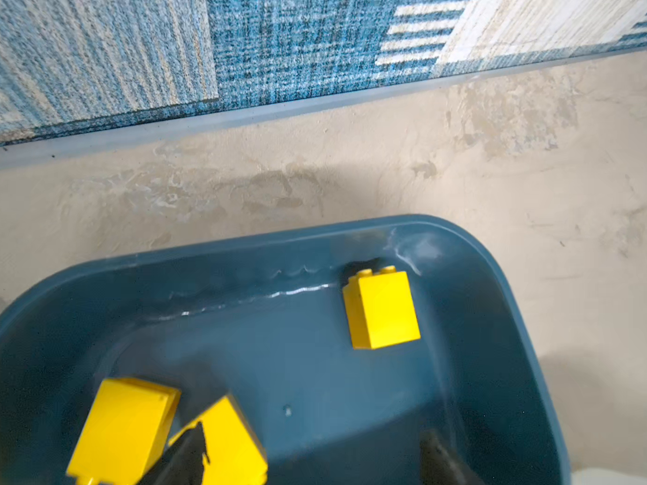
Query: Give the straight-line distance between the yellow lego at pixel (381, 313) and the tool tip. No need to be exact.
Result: 102 mm
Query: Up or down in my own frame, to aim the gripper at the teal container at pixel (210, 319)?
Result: down
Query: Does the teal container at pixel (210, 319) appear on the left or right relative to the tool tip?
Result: left
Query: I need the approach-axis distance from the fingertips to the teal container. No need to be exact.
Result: 99 mm
